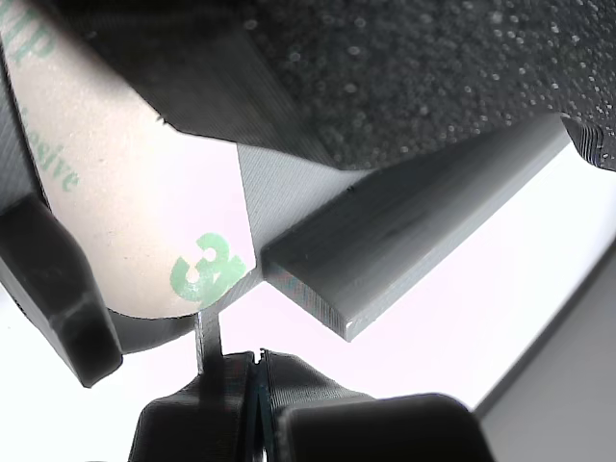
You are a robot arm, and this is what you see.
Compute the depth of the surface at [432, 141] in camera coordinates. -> 67 mm
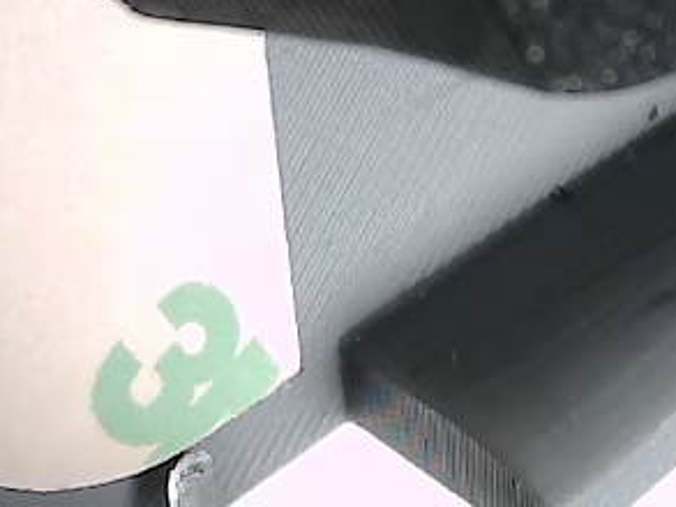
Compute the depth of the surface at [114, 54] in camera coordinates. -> 86 mm
